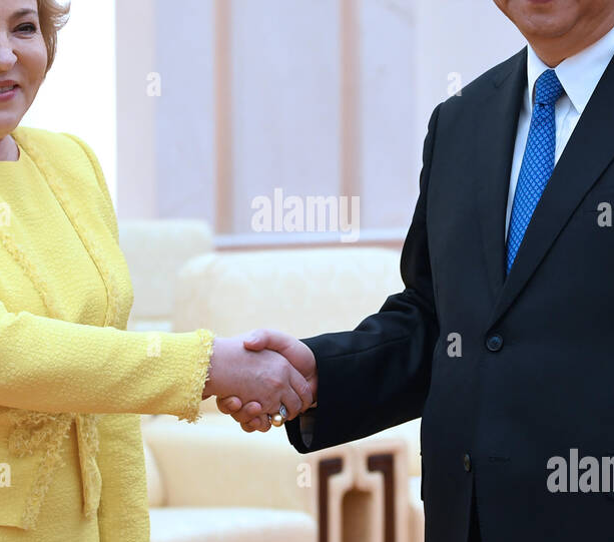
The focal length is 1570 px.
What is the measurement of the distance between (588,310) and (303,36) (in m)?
5.26

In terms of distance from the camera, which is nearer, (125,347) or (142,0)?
(125,347)

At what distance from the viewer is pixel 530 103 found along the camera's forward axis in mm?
2056

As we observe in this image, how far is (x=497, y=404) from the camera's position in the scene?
1880mm

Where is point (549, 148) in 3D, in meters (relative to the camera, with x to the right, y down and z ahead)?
(0.30, -0.15, 1.97)

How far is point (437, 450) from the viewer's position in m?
1.96

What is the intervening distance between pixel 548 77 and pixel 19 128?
70 cm

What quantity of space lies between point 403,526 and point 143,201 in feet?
8.16

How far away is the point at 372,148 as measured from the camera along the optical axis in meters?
7.07

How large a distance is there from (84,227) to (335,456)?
231 cm

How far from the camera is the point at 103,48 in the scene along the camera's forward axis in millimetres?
6428

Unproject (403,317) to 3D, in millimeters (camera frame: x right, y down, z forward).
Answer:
(140, 67, 2297)

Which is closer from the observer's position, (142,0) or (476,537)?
(476,537)

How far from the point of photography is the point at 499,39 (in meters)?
7.32

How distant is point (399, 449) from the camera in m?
4.30

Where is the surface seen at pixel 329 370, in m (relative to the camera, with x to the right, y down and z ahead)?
(0.03, 0.14, 2.24)

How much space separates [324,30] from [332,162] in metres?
0.59

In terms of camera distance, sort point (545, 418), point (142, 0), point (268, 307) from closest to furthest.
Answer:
point (545, 418), point (268, 307), point (142, 0)

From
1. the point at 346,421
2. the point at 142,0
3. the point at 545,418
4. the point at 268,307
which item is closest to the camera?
the point at 545,418

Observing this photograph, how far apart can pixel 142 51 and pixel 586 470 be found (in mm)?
4850

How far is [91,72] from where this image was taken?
21.1 feet

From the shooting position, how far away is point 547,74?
2.00 m

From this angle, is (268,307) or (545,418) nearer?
(545,418)
